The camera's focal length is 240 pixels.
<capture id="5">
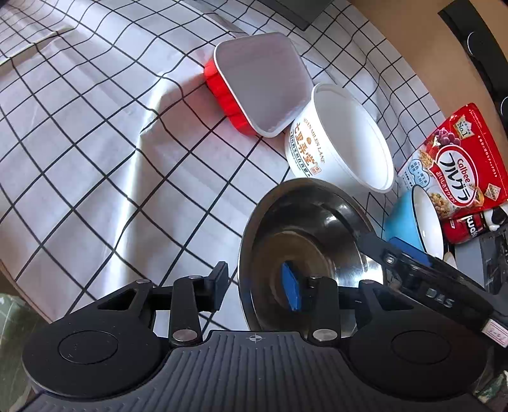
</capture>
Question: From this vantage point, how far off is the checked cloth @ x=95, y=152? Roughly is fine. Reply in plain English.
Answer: 7 inches from the camera.

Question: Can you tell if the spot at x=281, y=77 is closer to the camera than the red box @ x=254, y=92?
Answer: No

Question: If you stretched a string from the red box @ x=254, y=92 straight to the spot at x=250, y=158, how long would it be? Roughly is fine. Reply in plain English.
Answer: Close to 3 inches.

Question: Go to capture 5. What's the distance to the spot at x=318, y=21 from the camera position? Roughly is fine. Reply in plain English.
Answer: Maybe 13 inches.

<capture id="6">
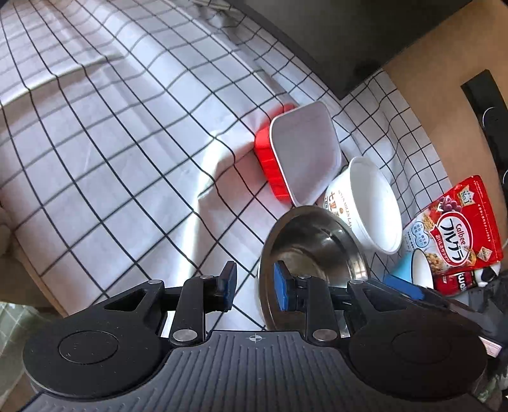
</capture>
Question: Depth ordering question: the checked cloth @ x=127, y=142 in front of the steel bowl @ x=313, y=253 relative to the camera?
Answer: Yes

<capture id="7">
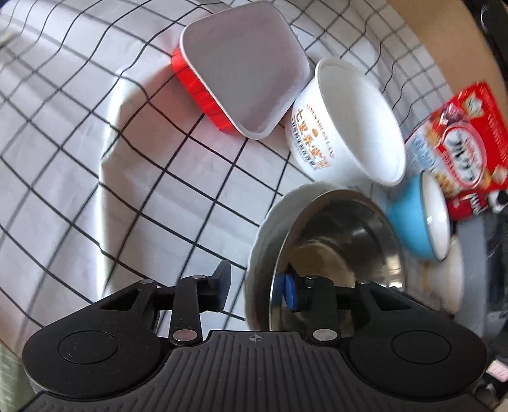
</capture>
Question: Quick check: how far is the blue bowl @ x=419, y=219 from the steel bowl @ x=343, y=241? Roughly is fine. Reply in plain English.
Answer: That's roughly 6 inches.

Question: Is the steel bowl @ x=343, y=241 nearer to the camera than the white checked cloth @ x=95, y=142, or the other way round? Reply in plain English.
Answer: The white checked cloth is nearer.

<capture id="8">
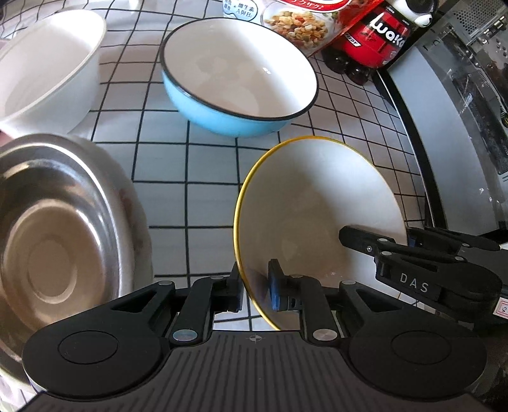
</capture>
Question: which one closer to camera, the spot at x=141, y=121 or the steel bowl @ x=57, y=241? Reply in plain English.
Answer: That's the steel bowl @ x=57, y=241.

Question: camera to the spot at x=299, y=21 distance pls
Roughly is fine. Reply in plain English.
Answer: About 9 inches.

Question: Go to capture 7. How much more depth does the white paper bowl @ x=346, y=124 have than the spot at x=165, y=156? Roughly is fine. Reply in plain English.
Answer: Approximately 3 inches.

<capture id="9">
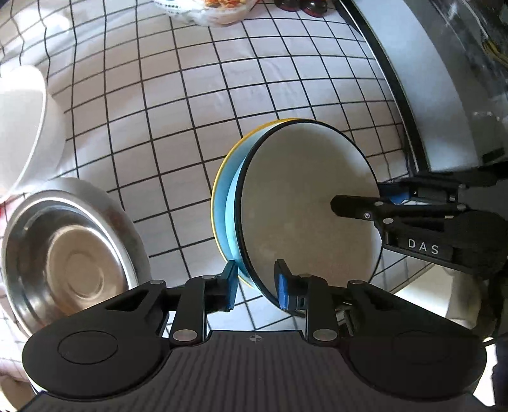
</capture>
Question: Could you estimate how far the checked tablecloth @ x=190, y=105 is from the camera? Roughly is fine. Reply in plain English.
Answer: That's 10 inches.

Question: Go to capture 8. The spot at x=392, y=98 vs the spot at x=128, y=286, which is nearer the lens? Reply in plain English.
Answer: Looks like the spot at x=128, y=286.

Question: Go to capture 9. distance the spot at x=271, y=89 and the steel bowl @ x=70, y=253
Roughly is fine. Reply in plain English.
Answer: Estimated: 12 inches.

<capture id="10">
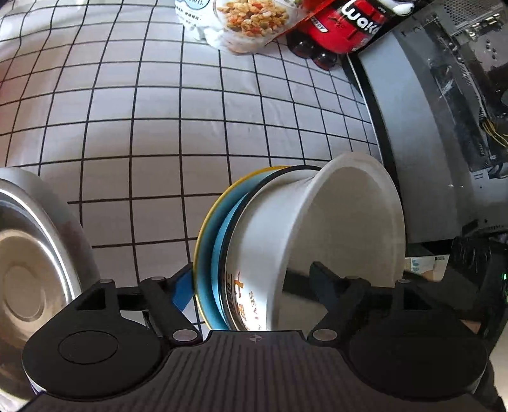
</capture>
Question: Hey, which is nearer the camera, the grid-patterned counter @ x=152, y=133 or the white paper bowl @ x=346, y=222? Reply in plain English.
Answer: I'd say the white paper bowl.

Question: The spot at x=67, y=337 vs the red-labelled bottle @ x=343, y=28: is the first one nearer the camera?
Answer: Yes

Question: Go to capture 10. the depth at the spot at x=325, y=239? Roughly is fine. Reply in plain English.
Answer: It's about 7 inches away.

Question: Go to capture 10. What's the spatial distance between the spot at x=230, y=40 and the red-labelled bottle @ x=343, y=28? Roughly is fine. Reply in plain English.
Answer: Around 6 inches.

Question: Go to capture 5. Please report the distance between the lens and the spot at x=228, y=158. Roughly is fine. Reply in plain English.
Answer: Roughly 9 inches.

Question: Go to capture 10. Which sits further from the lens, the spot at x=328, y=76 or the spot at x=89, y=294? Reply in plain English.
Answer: The spot at x=328, y=76 is more distant.

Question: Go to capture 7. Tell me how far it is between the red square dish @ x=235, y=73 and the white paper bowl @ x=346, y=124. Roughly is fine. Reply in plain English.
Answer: It comes to 6 inches.

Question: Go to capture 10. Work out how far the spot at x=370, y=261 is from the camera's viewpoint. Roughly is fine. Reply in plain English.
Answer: 6 inches from the camera.

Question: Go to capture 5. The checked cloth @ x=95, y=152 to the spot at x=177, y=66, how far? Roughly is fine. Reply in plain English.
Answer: I'd say 5 inches.

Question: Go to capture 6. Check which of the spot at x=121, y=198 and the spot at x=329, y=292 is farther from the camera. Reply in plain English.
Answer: That would be the spot at x=121, y=198.

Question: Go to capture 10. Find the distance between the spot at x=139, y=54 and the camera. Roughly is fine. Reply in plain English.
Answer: The depth is 8 inches.

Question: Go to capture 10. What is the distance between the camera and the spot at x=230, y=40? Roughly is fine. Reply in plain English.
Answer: The spot at x=230, y=40 sits about 9 inches away.

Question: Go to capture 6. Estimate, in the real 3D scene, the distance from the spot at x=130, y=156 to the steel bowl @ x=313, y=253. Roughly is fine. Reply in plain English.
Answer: That's roughly 9 inches.

